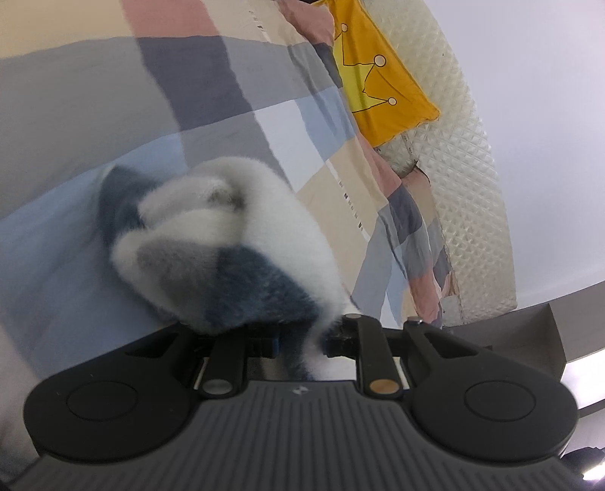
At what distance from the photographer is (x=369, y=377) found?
64 millimetres

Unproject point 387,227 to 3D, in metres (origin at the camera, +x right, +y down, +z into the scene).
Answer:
(0.292, -0.028, 0.921)

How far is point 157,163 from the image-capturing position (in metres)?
0.267

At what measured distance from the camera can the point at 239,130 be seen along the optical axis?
0.401 meters

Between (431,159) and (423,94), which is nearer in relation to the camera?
(423,94)

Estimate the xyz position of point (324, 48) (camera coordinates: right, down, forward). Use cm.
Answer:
(7.7, -57.5, 73.4)

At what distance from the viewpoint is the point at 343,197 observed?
0.694m

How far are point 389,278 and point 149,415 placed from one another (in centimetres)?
87.0

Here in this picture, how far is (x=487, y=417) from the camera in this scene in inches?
1.65

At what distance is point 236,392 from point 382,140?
3.560 ft

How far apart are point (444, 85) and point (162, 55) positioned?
1081 millimetres

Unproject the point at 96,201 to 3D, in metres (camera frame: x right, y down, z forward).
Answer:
(-0.180, -0.031, 0.204)

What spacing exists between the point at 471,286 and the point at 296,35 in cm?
142.3

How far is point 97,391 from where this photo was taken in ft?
0.160

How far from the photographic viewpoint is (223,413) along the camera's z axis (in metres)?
0.051

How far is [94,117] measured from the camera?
205 millimetres

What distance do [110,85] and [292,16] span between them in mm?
700

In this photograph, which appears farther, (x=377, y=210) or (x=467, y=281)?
(x=467, y=281)

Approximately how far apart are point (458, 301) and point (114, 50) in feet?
5.596

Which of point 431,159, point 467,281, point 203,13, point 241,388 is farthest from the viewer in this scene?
point 467,281

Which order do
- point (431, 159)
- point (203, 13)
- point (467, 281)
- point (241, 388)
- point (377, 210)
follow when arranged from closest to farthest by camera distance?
point (241, 388) → point (203, 13) → point (377, 210) → point (431, 159) → point (467, 281)

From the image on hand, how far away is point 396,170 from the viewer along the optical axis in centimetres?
117.8
